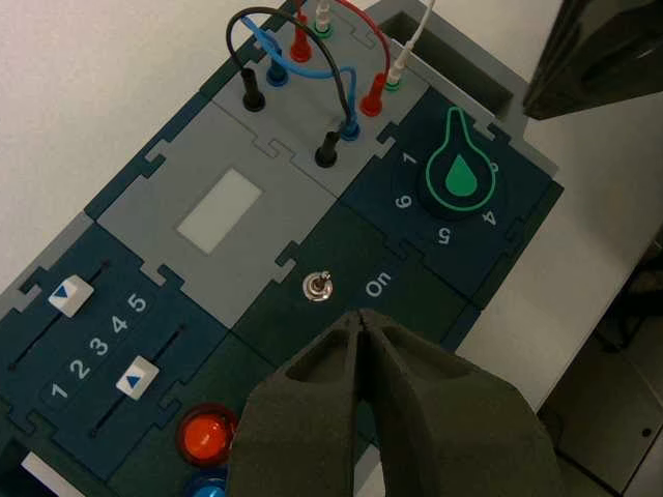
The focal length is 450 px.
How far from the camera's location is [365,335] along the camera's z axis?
122 millimetres

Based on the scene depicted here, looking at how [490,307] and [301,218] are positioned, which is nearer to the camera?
[301,218]

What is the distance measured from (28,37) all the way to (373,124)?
30.4cm

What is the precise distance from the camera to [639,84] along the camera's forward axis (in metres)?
0.199

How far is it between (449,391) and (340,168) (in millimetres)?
214

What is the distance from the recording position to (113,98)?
1.202ft

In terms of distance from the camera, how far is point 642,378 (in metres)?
0.486

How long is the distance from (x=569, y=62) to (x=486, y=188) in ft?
0.271

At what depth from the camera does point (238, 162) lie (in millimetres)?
277

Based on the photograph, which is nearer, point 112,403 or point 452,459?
point 452,459

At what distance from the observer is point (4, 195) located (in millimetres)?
344

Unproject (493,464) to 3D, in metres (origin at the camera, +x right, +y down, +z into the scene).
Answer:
(0.025, 0.034, 0.069)

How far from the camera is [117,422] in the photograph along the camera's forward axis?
242 millimetres

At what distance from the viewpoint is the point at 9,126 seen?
353mm

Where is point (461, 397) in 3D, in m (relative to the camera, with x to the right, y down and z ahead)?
(0.023, 0.027, 0.080)

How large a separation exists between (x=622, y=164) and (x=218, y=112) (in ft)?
1.159

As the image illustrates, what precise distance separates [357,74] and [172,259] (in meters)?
0.167

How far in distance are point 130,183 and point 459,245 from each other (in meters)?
0.204

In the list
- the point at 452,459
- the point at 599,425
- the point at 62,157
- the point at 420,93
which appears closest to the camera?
the point at 452,459

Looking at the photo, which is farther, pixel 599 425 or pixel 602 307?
pixel 599 425

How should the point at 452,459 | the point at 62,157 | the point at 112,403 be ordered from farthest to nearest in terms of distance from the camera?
1. the point at 62,157
2. the point at 112,403
3. the point at 452,459

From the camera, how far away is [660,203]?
1.304 ft

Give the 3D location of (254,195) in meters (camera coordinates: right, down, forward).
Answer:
(-0.047, -0.033, 0.274)
